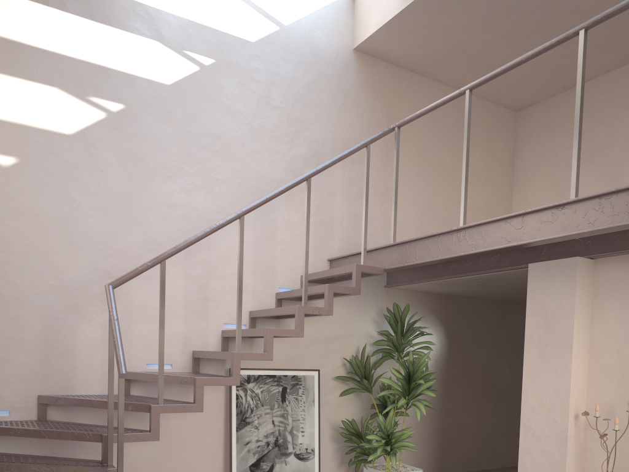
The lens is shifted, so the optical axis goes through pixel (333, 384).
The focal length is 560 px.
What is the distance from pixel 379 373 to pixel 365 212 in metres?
1.84

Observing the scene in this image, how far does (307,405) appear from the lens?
5.19 metres

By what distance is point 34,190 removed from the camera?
159 inches

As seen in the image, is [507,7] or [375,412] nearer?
[507,7]

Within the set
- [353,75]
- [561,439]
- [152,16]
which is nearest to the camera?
[561,439]

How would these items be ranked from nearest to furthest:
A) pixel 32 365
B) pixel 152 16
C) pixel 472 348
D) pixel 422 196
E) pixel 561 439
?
pixel 561 439 < pixel 32 365 < pixel 152 16 < pixel 422 196 < pixel 472 348

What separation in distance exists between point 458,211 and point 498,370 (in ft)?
6.34

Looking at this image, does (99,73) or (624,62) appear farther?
(624,62)

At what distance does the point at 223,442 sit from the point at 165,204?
6.73ft

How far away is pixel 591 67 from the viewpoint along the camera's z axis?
5542mm

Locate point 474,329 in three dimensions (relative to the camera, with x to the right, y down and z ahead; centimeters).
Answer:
(164, -65, 646)

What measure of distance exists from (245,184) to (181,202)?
0.61m

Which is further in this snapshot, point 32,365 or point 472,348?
point 472,348

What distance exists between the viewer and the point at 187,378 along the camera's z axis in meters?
3.89

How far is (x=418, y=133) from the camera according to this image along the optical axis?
5846 mm

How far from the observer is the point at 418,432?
6.11 m

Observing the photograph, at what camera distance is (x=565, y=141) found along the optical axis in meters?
6.05

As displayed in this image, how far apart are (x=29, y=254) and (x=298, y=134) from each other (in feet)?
8.40

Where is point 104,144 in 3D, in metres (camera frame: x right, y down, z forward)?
(-1.75, -1.84, 4.26)

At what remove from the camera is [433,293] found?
19.9 ft

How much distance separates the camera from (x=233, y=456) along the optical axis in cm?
481

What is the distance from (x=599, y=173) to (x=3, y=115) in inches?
211

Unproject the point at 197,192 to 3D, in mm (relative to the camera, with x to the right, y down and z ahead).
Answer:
(-1137, -1612, 4658)
